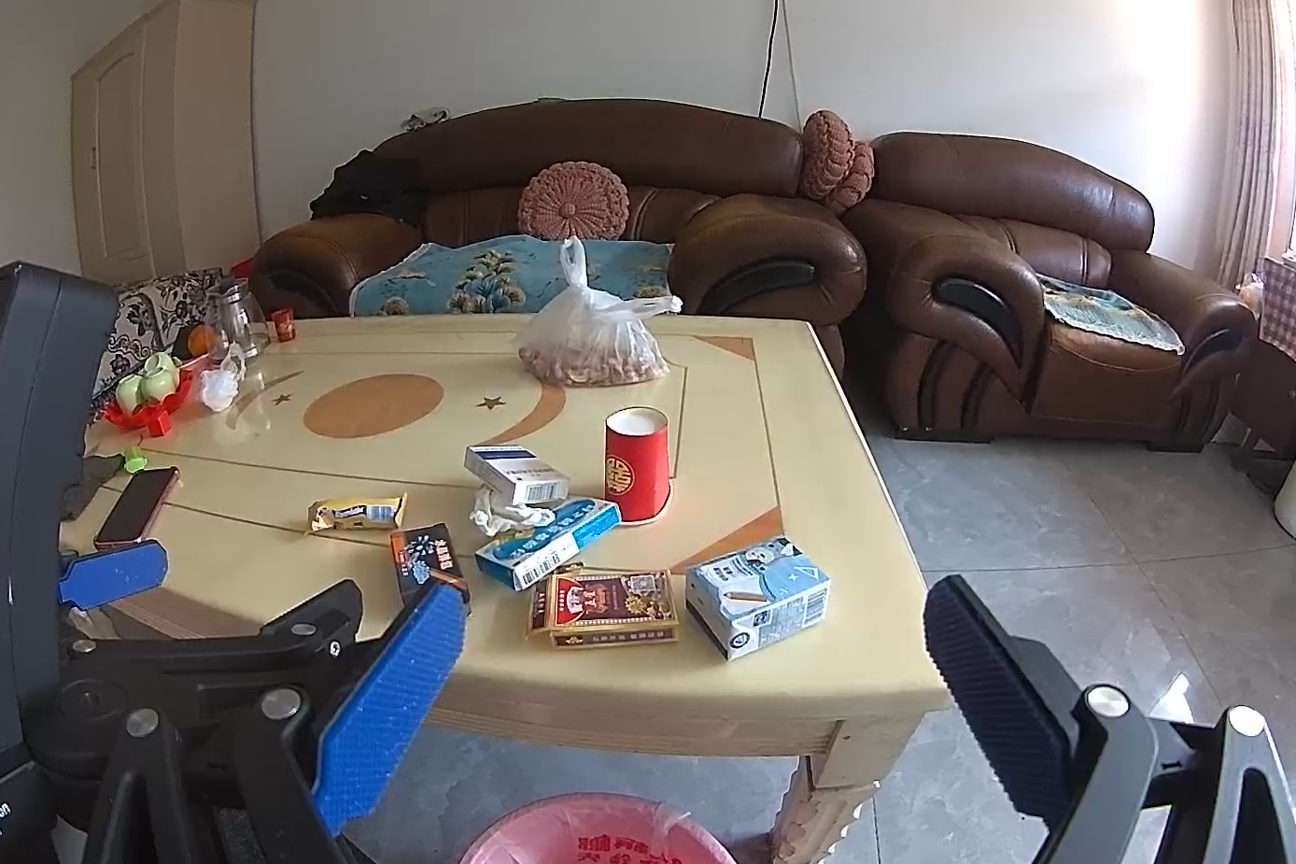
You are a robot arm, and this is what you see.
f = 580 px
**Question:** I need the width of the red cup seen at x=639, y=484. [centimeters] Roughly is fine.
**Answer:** 5

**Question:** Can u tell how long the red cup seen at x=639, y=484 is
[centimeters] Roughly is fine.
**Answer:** 10

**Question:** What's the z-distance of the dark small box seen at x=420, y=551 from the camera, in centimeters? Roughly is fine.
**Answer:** 41

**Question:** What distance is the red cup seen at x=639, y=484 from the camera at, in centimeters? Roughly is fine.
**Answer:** 49

